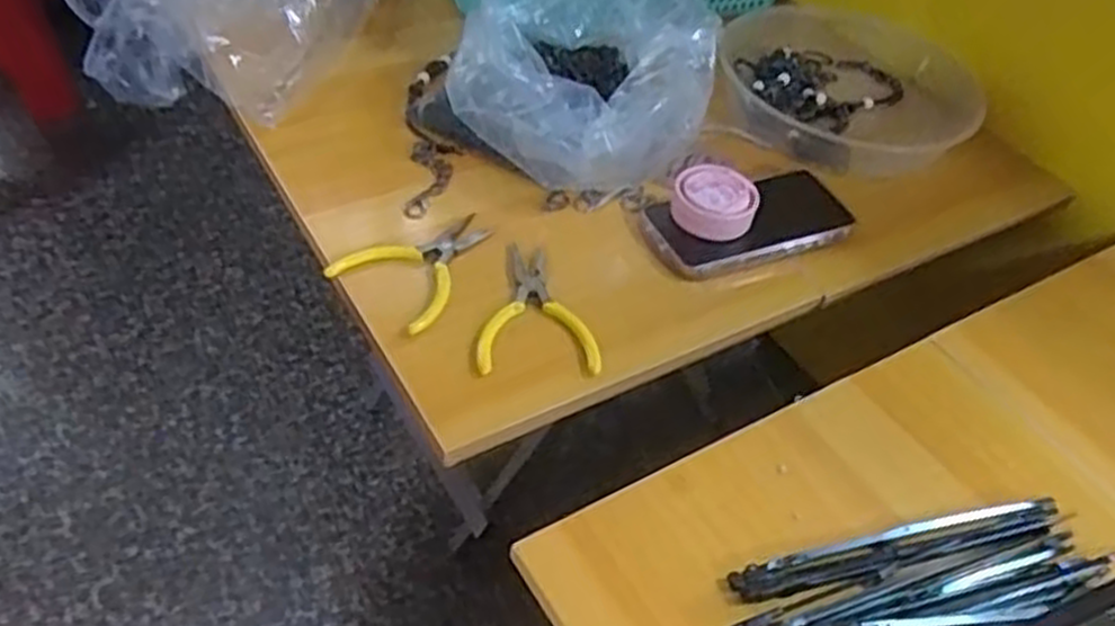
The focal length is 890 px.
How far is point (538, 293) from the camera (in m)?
0.576
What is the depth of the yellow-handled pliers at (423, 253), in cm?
60.3
